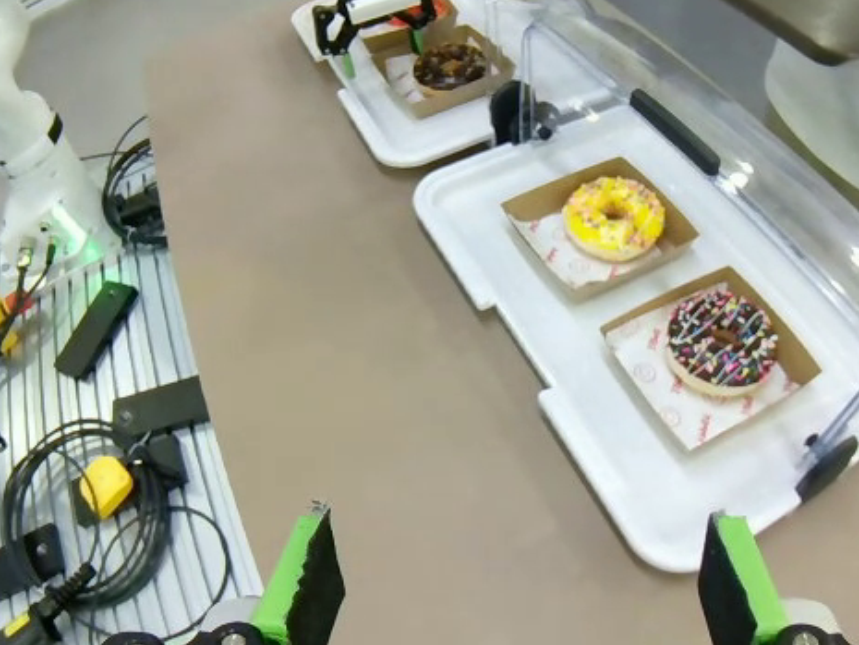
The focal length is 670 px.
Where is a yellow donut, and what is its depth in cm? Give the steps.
Location: (616, 217)
Opposite edges: (566, 219), (664, 219)
Size in pixels = 664 - 566 = 98 px
Physical size ~ 9.2 cm
Depth = focal length * physical size / size in pixels = 670 * 9.2 / 98 = 62.9 cm
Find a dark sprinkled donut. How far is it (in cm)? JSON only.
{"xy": [447, 65], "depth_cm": 77.9}
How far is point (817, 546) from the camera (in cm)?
45.9
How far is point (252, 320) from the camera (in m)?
0.618
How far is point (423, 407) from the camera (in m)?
0.553
